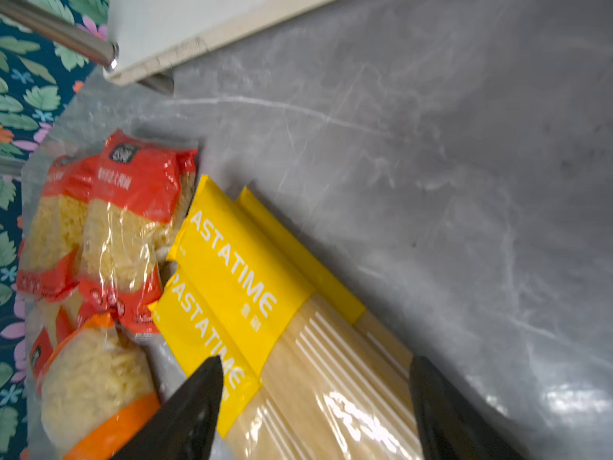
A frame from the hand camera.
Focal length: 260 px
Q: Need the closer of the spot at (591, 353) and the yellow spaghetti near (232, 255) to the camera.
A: the spot at (591, 353)
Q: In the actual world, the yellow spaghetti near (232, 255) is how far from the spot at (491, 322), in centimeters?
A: 18.0 centimeters
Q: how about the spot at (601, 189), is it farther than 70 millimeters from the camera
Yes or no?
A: yes
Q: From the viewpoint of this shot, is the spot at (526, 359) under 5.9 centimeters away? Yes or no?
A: no
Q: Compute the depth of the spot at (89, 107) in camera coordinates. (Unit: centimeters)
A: 47.1 centimeters
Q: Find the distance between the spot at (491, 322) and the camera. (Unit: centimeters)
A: 15.4 centimeters
